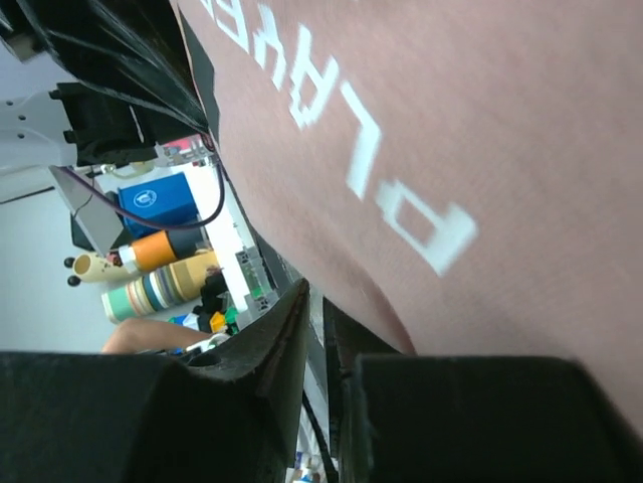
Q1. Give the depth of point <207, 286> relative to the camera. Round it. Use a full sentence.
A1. The z-distance from the camera to point <207, 286> is 111 inches.

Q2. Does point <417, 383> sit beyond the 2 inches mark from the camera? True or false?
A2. false

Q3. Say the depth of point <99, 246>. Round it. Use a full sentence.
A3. Point <99, 246> has a depth from the camera of 43 inches.

